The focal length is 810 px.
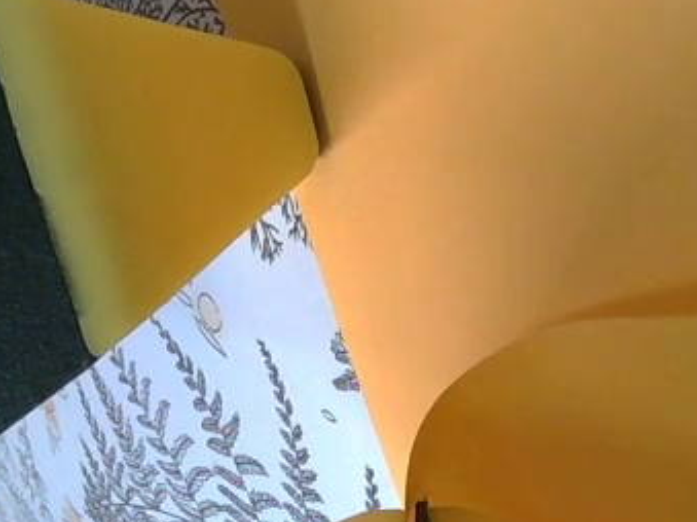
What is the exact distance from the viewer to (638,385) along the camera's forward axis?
0.237ft

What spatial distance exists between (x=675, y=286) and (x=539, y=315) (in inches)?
0.64

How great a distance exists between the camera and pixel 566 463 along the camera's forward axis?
0.261 ft

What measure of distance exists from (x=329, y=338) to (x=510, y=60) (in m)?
0.053

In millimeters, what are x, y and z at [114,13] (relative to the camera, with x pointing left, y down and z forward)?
(23, -24, 79)

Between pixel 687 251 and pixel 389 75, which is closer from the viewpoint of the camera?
pixel 687 251

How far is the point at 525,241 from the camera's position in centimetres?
8.2

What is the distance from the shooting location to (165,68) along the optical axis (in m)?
0.083

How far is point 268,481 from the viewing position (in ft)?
0.475

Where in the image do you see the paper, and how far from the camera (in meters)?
[669, 54], 0.064 meters

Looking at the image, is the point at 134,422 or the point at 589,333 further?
the point at 134,422

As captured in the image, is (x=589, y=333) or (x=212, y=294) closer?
(x=589, y=333)

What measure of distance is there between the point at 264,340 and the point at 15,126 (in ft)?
0.211

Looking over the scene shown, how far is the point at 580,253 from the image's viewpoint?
0.252 ft

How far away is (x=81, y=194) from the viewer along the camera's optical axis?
0.077 m

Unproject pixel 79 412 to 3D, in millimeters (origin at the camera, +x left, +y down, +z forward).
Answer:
(73, 41, 224)

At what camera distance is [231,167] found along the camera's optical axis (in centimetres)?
8.9
